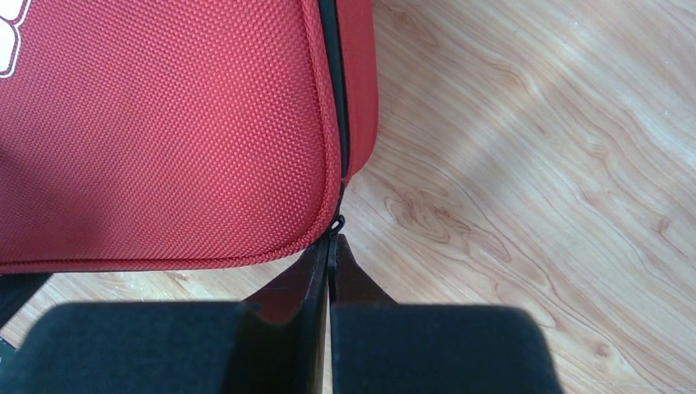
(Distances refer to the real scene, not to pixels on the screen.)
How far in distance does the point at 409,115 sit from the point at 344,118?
0.10m

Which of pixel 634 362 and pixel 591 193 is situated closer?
pixel 591 193

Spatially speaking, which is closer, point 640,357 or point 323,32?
point 323,32

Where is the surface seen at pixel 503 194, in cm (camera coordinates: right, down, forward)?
(9.0, -0.1, 19.9)

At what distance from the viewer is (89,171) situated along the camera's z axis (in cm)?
13.2

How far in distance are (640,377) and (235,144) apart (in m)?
0.27

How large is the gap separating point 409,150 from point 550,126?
0.07 meters

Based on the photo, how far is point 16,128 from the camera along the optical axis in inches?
5.26

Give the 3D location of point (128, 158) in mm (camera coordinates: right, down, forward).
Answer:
(-78, -13, 126)

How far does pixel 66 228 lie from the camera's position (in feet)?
0.47

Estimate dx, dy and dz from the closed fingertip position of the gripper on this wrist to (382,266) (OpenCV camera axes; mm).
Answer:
(30, 27, 79)

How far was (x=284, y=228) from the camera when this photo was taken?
121 millimetres

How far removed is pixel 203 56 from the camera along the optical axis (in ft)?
0.35

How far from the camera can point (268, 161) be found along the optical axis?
0.372ft

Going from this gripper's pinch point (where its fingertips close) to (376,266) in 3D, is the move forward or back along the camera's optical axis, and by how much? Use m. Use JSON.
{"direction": "forward", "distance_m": 0.081}

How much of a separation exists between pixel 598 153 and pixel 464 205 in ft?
0.24

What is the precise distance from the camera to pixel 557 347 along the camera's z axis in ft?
0.71

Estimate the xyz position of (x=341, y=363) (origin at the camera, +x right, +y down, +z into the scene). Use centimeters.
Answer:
(0.0, 1.4, 3.0)

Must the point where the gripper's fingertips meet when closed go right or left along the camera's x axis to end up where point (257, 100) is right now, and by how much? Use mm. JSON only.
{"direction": "left", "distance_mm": 21}

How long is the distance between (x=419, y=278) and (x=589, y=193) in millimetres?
107

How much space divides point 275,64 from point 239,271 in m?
0.19

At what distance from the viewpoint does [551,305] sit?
21.1cm

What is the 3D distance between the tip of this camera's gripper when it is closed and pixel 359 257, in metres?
0.09

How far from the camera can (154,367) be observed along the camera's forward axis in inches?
1.18

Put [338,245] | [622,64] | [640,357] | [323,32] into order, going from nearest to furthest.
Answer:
[323,32], [338,245], [622,64], [640,357]

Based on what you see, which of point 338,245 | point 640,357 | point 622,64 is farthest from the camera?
point 640,357

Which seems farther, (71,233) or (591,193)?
(591,193)
